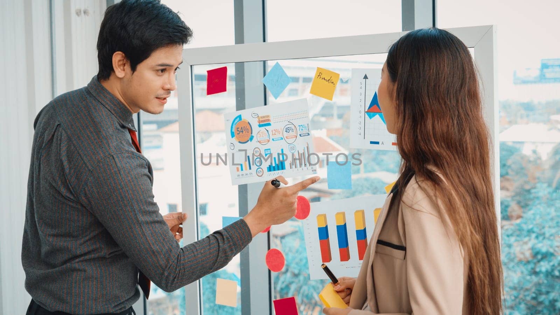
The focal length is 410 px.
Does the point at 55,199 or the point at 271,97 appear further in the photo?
the point at 271,97

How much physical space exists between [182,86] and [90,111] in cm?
53

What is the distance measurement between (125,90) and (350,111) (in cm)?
72

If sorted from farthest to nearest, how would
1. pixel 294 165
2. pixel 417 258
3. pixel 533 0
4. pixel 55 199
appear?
pixel 533 0 → pixel 294 165 → pixel 55 199 → pixel 417 258

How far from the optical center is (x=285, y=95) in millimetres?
1450

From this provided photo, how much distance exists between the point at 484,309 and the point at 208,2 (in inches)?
76.4

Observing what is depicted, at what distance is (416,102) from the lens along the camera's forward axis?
89 centimetres

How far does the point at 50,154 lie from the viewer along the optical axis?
1.02 meters

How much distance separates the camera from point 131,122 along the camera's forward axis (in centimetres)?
118

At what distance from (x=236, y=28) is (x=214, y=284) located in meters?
1.27

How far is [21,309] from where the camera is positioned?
1.91m

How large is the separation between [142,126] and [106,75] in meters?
1.34

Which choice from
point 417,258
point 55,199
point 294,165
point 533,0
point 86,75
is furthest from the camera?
point 86,75

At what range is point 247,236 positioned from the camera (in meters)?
1.12

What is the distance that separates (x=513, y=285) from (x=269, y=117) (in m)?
1.30

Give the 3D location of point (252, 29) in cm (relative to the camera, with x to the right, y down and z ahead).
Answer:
(-14, -66, 208)

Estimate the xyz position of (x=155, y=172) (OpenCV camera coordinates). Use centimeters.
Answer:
(-71, 9, 233)

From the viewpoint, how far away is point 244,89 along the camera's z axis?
1483mm

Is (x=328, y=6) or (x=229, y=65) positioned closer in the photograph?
(x=229, y=65)

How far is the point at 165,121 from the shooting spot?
2318 mm

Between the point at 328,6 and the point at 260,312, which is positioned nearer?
the point at 260,312

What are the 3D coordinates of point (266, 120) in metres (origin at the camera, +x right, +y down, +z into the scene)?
(-0.05, -0.13, 1.45)

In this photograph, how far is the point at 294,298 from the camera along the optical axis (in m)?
1.49
